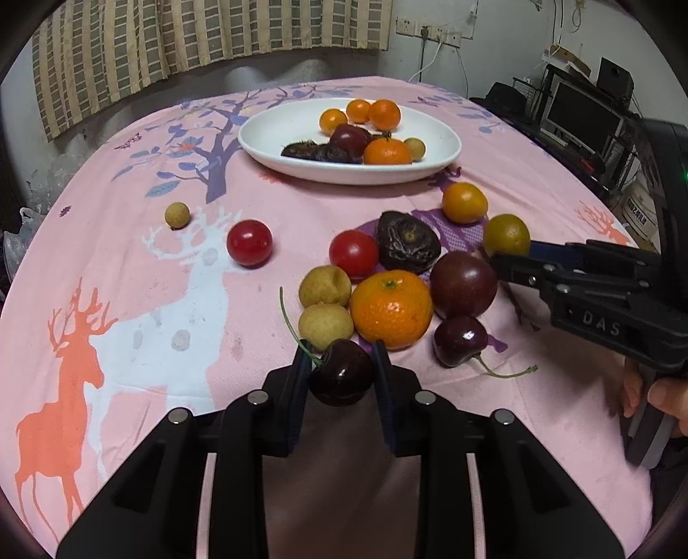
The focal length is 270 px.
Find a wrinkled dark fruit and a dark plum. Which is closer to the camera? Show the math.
Wrinkled dark fruit: at (409, 242), depth ≈ 16.0 cm
Dark plum: at (463, 284), depth ≈ 12.9 cm
Compare the depths: 12.9 < 16.0
Closer: dark plum
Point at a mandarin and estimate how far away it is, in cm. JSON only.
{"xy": [390, 308], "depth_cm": 12.1}
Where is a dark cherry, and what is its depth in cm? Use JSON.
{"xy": [342, 374], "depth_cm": 10.0}
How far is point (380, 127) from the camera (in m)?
0.30
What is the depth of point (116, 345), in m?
0.13
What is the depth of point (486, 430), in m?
0.06
